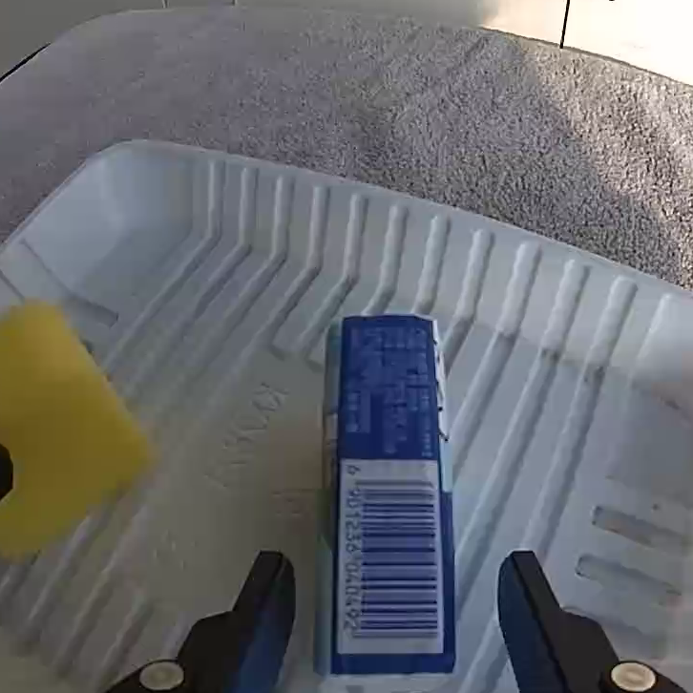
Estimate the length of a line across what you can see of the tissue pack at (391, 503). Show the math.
Actual size ≈ 2.2 cm
Opposite edges: (330, 503), (451, 503)
Size in pixels = 451 - 330 = 121 px
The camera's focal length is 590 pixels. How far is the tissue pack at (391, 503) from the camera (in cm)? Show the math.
Depth = focal length × actual size / size in pixels = 590 × 2.2 / 121 = 10.7 cm
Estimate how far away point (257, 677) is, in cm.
8.6
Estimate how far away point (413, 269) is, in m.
0.188
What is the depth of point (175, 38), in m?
0.327
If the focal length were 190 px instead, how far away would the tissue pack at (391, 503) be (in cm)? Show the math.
Depth = focal length × actual size / size in pixels = 190 × 2.2 / 121 = 3.5 cm
